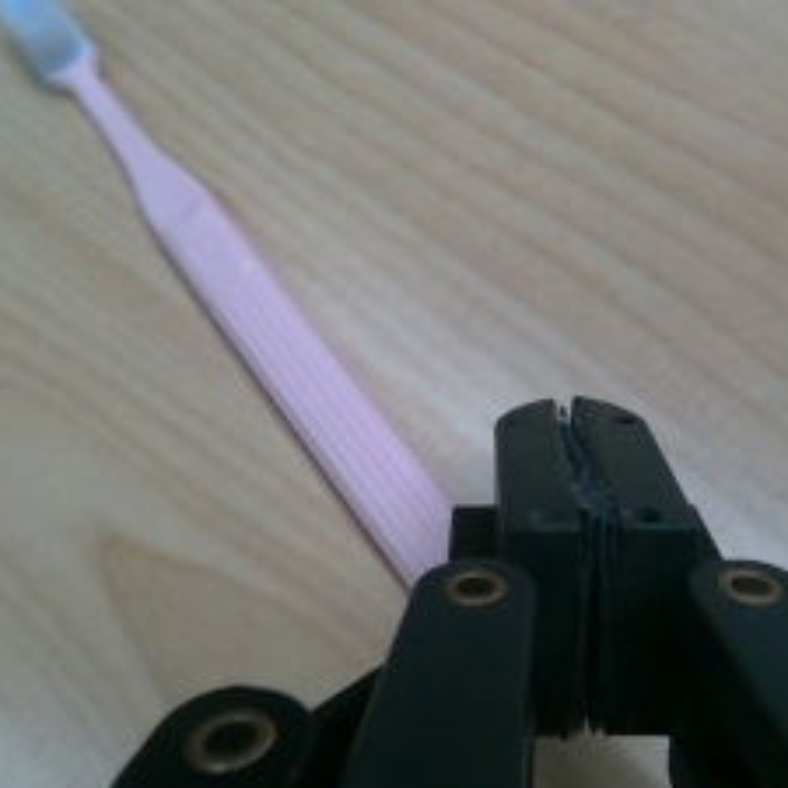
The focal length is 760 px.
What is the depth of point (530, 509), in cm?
7.8
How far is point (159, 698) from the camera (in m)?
0.110
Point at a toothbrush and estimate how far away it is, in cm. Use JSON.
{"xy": [394, 499], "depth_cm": 12.0}
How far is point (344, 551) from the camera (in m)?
0.117
